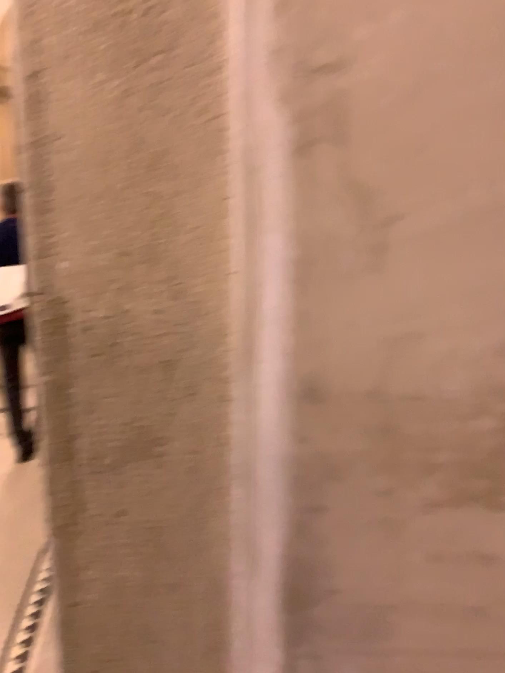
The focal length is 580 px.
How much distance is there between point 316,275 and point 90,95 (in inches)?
8.6

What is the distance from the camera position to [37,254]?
0.47 m

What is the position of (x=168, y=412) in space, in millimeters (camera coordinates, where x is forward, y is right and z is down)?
(490, -71, 64)

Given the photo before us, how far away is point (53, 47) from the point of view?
1.38 ft

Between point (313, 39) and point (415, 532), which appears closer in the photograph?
point (313, 39)

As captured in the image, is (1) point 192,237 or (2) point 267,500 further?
(1) point 192,237

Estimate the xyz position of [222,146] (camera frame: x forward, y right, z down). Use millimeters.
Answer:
(459, -24, -151)

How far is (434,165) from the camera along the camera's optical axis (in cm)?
36

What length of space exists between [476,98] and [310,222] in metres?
0.12

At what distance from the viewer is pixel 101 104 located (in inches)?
17.1

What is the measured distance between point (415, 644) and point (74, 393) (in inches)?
12.8

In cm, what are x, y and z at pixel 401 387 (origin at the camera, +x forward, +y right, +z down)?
(39, 10, 3)

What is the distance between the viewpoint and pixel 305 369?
40cm

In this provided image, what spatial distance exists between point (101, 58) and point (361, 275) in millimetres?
252

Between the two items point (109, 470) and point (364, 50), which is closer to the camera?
point (364, 50)

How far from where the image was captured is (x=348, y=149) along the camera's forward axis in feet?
1.20

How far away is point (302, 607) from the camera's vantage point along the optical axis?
1.43 feet

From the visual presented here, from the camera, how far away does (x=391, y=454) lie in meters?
0.40

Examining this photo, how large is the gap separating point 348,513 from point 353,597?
0.21ft

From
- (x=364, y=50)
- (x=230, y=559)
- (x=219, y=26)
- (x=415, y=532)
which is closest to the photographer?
(x=364, y=50)

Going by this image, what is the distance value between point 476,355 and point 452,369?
0.02 metres

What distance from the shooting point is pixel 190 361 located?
485 millimetres

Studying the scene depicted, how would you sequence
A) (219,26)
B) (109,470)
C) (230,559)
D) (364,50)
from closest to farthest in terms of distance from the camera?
(364,50) → (219,26) → (109,470) → (230,559)
